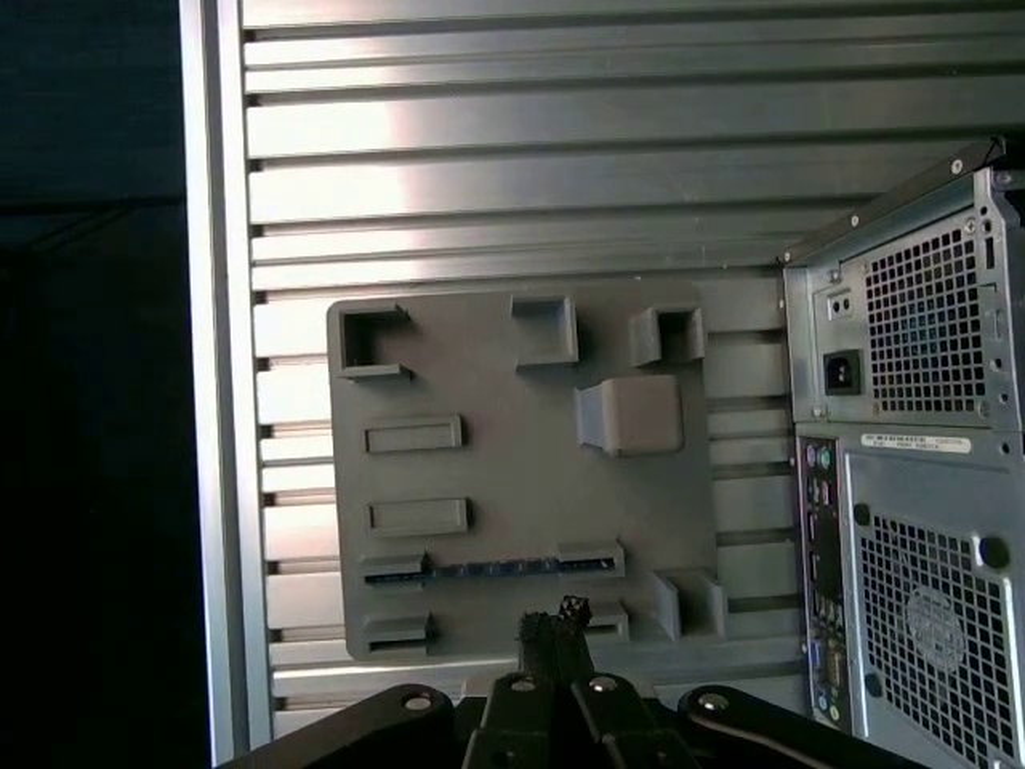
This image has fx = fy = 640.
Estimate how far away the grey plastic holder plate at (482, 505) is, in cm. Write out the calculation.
Actual size ~ 21.5 cm
Opposite edges: (337, 479), (706, 454)
Size in pixels = sqrt((706 - 337)**2 + (479 - 454)**2) = 370 px
Distance from the camera = focal length * actual size / size in pixels = 640 * 21.5 / 370 = 37.2 cm
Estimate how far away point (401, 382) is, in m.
0.368
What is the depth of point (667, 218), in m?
0.381
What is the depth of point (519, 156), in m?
0.380
